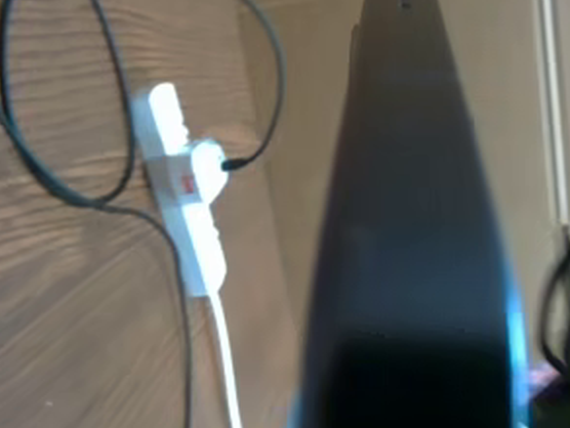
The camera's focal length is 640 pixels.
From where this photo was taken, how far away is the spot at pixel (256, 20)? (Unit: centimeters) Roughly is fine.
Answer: 96
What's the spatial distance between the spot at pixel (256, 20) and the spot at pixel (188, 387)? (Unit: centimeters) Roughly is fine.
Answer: 58
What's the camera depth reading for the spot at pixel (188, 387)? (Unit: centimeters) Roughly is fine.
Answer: 60
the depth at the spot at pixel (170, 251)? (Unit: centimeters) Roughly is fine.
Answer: 61
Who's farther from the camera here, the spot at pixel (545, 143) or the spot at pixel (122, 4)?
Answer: spot at pixel (545, 143)
